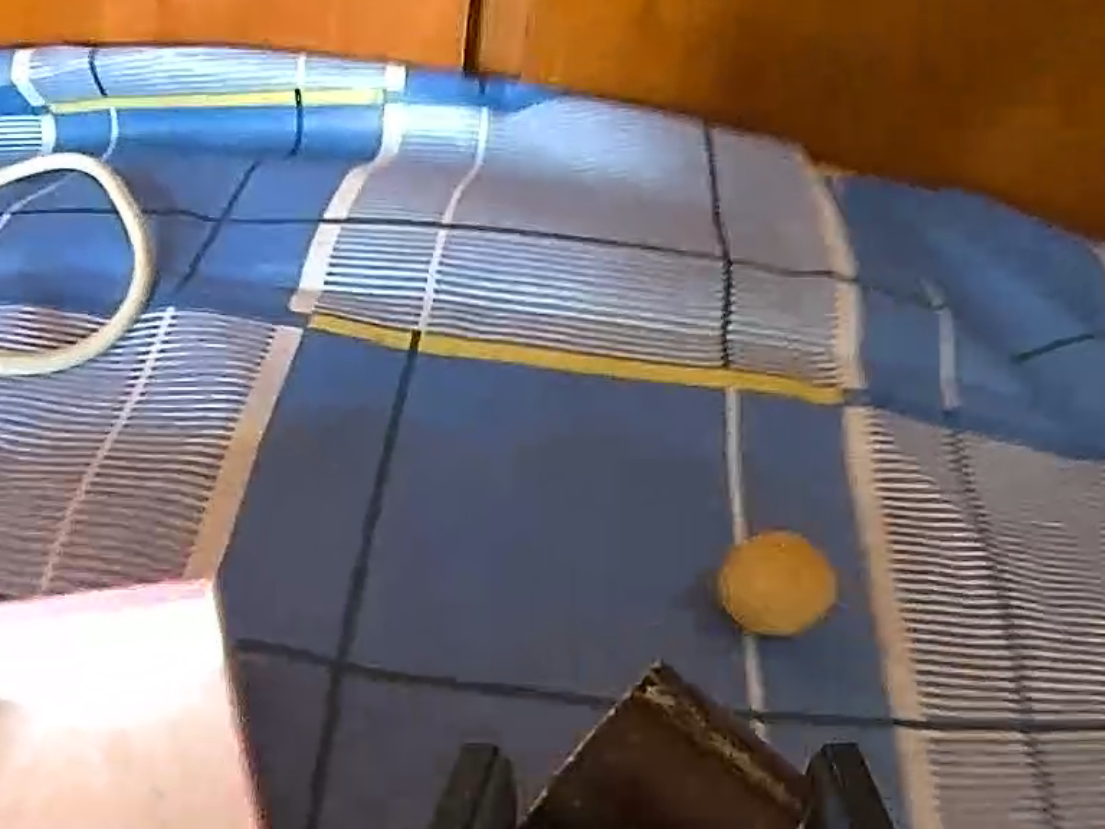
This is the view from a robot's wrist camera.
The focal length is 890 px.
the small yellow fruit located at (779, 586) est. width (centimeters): 2.7
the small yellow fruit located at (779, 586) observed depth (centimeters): 20.7
